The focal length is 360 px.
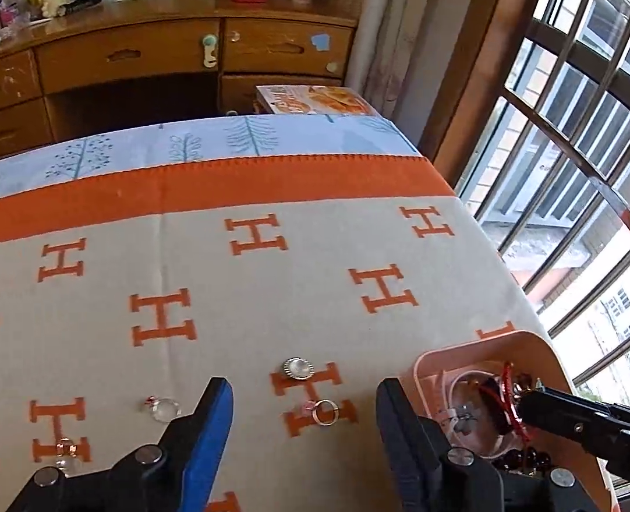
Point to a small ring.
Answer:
(325, 413)

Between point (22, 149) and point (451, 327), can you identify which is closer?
point (451, 327)

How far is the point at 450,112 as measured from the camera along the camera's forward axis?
0.761m

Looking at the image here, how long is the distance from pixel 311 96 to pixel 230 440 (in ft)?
2.439

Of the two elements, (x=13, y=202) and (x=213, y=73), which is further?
(x=213, y=73)

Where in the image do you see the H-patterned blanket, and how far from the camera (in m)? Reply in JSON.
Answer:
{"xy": [184, 274], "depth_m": 0.265}

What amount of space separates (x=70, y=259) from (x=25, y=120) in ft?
2.795

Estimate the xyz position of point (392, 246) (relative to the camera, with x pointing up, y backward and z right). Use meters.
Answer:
(0.009, -0.324, 0.071)

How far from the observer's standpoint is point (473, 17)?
61.0cm

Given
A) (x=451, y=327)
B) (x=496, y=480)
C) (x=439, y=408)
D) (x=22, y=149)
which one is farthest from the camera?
(x=22, y=149)

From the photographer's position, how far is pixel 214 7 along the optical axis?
73.6 cm

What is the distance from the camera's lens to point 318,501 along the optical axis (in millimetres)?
174

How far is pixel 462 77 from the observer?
0.696 metres

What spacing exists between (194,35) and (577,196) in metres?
1.610

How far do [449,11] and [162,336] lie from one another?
90.1cm

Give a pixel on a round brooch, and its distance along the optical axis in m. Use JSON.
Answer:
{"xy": [298, 369], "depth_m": 0.227}

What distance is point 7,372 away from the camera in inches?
7.06

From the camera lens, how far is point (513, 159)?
706 mm

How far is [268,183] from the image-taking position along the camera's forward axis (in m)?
0.354

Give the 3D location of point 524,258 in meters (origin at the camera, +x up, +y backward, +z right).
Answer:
(0.011, -1.428, 0.948)

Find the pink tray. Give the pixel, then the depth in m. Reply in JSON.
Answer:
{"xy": [475, 348], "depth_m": 0.219}
